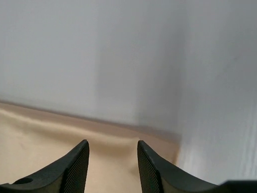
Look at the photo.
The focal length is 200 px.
Tool tip moves 4 cm along its heading. Still short of the cloth at (29, 145) afterwards? yes
Please report the left/right offset of the cloth at (29, 145) from the gripper. Answer in centimetres. left by 13.4 cm
